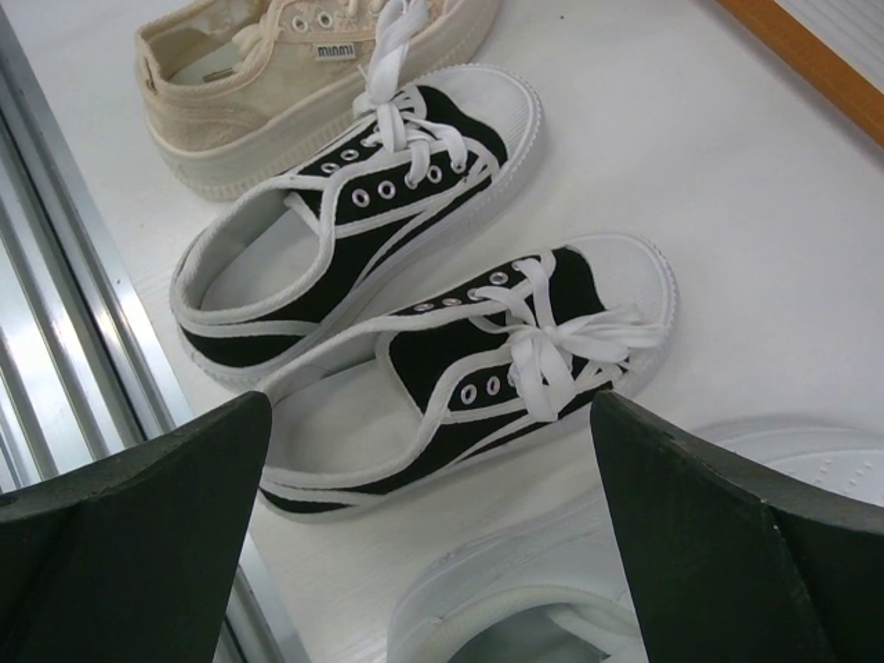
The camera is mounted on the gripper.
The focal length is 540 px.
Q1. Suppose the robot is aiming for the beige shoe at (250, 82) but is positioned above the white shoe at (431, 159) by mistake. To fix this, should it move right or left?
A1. Left

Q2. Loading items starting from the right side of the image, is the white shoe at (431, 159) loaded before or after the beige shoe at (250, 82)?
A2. Before

